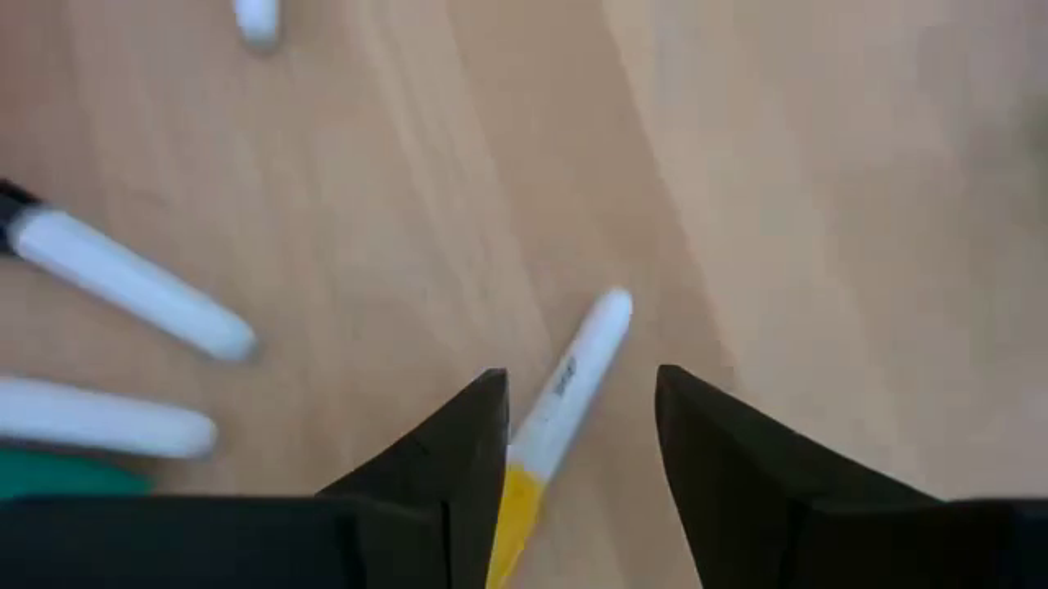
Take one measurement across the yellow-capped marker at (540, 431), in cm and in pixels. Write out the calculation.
Physical size: about 1.3 cm
Edge pixels: (523, 424), (569, 445)
Apparent size = sqrt((569 - 523)^2 + (445 - 424)^2) = 51 px
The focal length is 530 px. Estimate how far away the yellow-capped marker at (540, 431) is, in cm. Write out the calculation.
Distance from the camera = focal length * physical size / apparent size = 530 * 1.3 / 51 = 13.5 cm
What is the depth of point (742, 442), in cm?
7.1
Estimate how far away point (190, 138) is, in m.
0.133
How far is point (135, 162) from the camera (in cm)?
12.9
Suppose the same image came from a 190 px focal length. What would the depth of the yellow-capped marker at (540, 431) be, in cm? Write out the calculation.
Distance from the camera = focal length * physical size / apparent size = 190 * 1.3 / 51 = 4.8 cm
